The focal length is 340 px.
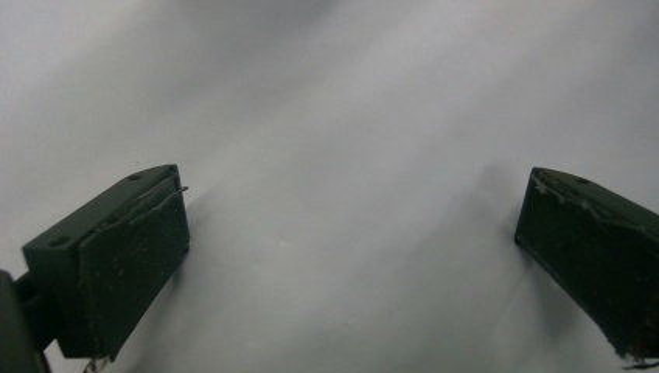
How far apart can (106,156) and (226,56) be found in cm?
5.1

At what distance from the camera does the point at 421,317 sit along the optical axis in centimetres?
8.7

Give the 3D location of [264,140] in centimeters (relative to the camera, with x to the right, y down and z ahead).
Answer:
(-2.0, -1.5, 10.6)

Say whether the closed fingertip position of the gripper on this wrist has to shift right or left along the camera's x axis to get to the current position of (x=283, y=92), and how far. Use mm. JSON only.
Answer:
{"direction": "left", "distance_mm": 25}

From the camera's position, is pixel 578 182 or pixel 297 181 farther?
pixel 297 181

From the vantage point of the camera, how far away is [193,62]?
0.12 meters

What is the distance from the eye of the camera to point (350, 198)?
9.9cm

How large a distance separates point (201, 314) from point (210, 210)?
2.8 centimetres

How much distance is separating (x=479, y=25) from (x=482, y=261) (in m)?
0.09

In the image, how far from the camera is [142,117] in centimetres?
10.9

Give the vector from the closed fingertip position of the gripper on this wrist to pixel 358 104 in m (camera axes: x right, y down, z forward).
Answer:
(0.000, -0.029, 0.001)

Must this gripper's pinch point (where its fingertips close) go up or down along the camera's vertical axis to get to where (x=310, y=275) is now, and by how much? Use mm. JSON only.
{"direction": "down", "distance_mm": 22}

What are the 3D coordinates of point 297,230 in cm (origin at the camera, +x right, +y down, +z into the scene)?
(-0.9, 1.2, 9.5)

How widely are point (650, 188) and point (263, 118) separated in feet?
0.40

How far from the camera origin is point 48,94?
0.365 ft

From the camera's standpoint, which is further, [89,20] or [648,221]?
[89,20]

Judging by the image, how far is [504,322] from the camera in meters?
0.09

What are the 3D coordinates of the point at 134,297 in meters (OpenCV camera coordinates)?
(-0.038, 0.022, 0.066)

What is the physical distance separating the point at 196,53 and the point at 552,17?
138mm

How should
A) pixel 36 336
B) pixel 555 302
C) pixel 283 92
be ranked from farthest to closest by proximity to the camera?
1. pixel 283 92
2. pixel 555 302
3. pixel 36 336

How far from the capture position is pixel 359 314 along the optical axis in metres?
0.09

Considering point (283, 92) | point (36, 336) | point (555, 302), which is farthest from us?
point (283, 92)

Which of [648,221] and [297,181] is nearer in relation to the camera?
[648,221]

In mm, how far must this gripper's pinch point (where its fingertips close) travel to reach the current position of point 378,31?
63

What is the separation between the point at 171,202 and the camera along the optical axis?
77 mm

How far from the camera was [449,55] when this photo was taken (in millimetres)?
123

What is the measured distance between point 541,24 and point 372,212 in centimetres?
10.5
